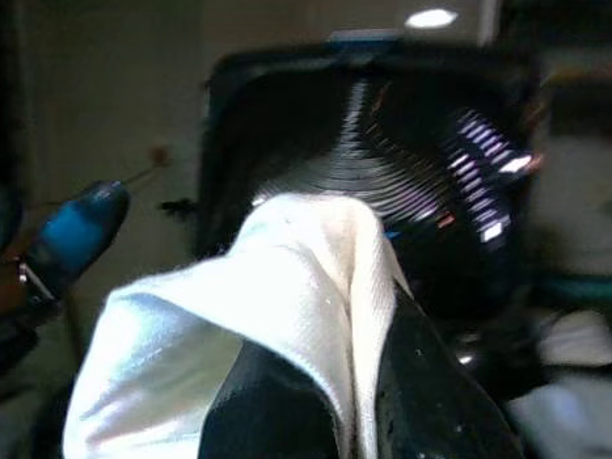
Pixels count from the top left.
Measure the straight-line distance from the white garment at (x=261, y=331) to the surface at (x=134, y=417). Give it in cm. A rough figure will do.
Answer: 4
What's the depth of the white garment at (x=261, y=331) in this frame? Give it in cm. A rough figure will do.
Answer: 7
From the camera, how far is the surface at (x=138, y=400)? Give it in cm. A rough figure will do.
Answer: 9
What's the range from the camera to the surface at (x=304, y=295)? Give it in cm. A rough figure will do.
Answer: 7
